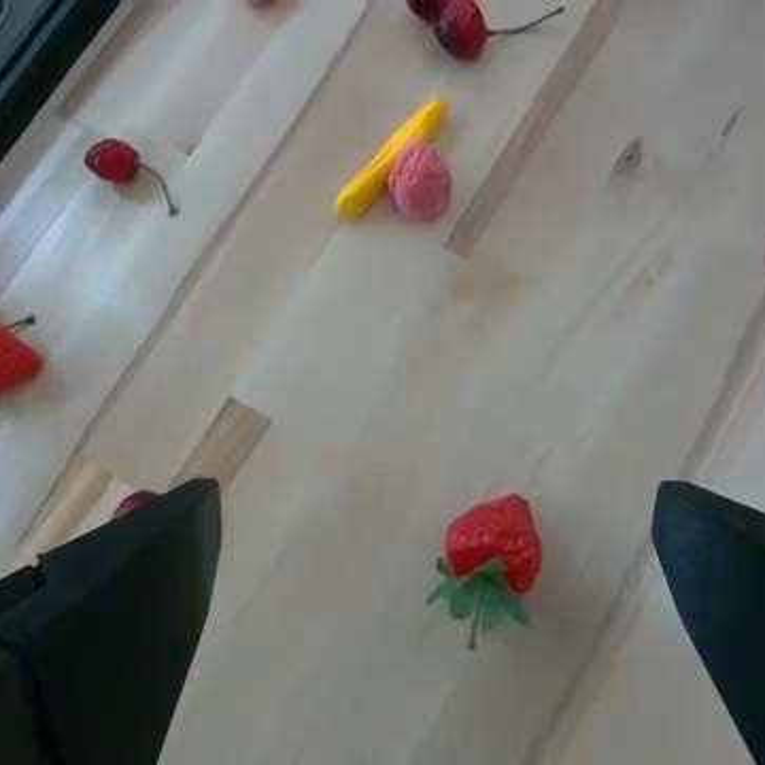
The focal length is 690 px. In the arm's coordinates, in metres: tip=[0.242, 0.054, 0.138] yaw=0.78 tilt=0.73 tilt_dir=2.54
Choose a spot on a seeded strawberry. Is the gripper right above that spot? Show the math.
Seeded strawberry: pixel (494, 547)
Going straight down, the gripper lands at: (475, 579)
Gap right in the image ≈ 0.007 m
Gap up in the image ≈ 0.009 m
Image right, in the arm's axes = (cos(yaw), sin(yaw)) = (cos(0.78), sin(0.78)) = (0.711, 0.703)
Image up, in the arm's axes = (-sin(yaw), cos(yaw)) = (-0.703, 0.711)
Move = gap right × image right + gap up × image up = 0.007 × (0.711, 0.703) + 0.009 × (-0.703, 0.711) = (-0.001, 0.011) m
New position = tip + move = (0.242, 0.054) + (-0.001, 0.011) = (0.241, 0.065) m
Distance to move = √((-0.001)² + 0.011²) = 0.011 m
Lined up (within 0.02 m)? 0.011 < 0.02, so yes
